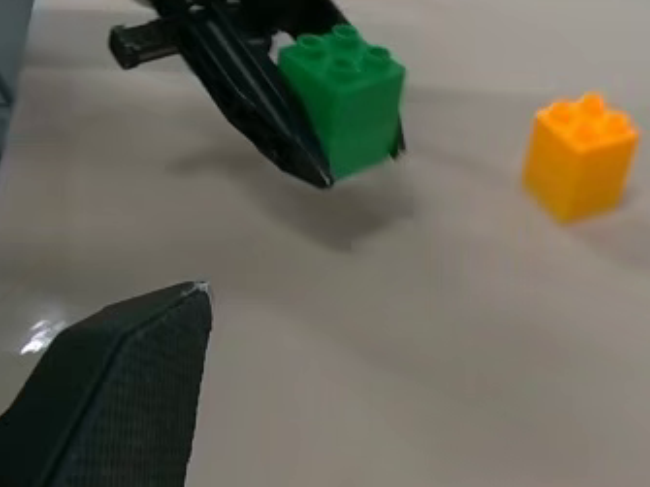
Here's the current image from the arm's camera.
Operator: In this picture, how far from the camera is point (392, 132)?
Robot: 0.283 meters
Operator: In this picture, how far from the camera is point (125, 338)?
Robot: 0.078 meters
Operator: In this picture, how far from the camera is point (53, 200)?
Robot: 0.302 meters
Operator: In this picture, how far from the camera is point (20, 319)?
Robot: 0.260 meters
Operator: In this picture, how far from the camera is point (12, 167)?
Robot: 0.317 meters
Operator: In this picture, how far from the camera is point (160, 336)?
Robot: 0.085 meters
